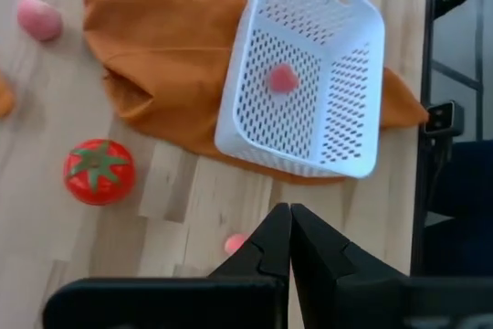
If the gripper's lateral error is its position minus the pink produce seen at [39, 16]'s, with rightward positive in the camera view, is that error negative or positive?
Positive
With y measured downward from the top of the image, whose center has the higher y number, the tomato seen at [99, 170] or the pink produce?
The tomato
Suppose two copies of the pink produce slid sideways at the same speed in opposite directions. Which way, left or right, is the one that exits the photo first going?
Left
